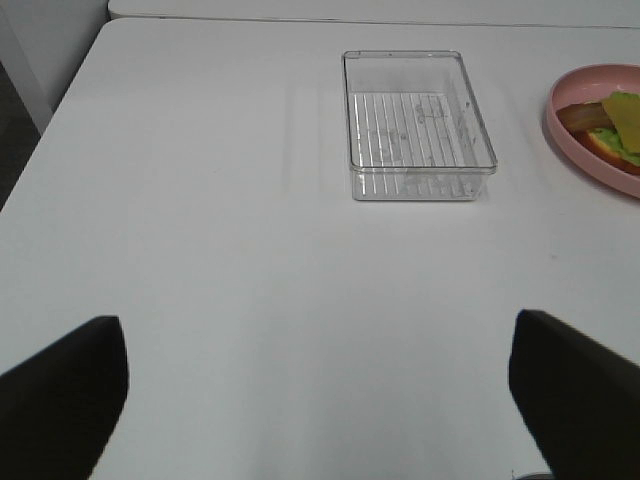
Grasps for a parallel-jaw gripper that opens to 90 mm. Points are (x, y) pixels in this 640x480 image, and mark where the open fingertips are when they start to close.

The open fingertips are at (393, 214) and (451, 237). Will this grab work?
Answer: No

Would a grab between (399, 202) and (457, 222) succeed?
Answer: No

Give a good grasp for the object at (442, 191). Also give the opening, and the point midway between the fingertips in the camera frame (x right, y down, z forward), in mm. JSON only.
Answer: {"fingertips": [[440, 119], [492, 126]], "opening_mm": 54, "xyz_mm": [157, -101, 524]}

